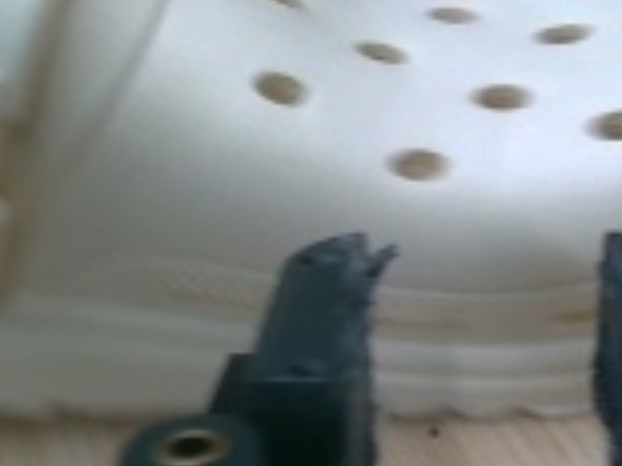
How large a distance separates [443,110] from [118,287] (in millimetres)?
75

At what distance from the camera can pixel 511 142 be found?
0.537ft

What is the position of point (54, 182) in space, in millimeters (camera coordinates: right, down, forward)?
(-46, -9, 168)

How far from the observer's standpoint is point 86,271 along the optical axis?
182mm

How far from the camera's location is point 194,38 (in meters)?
0.165

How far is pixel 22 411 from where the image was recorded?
0.739 feet

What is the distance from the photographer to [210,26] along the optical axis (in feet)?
0.549

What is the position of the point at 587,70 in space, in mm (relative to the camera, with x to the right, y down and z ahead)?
(56, -33, 173)

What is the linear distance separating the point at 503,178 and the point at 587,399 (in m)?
0.056

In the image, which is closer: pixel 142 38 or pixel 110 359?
pixel 142 38

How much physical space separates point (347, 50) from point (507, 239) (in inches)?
2.06

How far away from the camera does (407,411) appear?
0.194 meters

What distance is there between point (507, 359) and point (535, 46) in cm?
6.6

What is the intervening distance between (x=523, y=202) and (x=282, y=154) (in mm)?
45

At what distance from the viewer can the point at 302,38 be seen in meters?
0.177

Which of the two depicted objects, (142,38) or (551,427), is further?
(551,427)

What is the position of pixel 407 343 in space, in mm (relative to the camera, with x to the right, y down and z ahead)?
(21, 23, 182)

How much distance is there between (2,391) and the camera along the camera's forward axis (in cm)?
21.6

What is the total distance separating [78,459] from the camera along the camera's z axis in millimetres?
220

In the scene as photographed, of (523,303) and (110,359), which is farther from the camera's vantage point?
(110,359)

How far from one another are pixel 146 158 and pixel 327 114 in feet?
0.112
